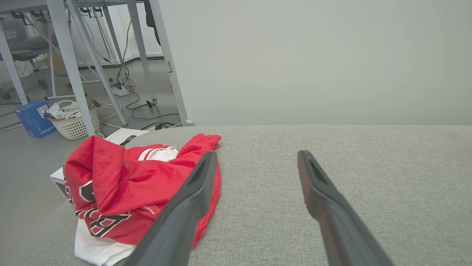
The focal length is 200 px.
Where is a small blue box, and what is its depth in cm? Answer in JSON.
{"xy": [38, 124], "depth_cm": 120.1}
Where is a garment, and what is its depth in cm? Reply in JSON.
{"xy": [121, 185], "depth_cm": 22.6}
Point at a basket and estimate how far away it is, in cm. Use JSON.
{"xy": [69, 126], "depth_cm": 114.3}
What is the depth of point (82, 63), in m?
2.310
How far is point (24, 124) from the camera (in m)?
1.190
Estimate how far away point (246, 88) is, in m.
0.661
